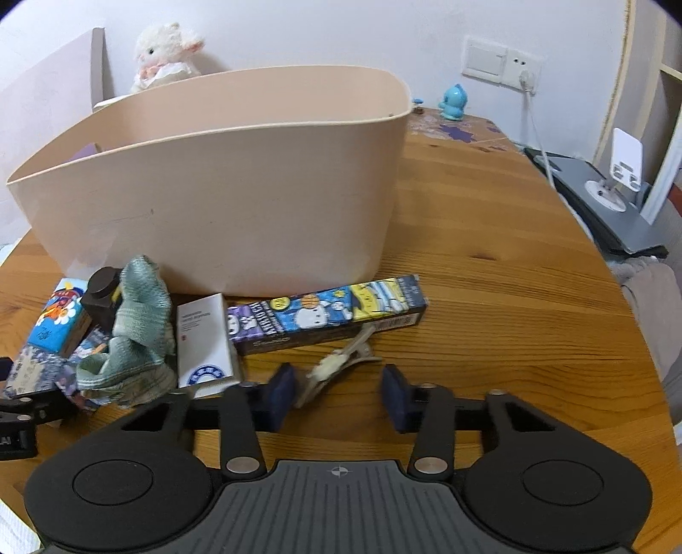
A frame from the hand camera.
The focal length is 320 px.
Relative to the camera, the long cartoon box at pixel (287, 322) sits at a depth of 16.6 cm.
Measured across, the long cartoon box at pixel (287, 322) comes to 2.8 cm.
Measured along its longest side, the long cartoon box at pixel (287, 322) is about 11.0 cm.
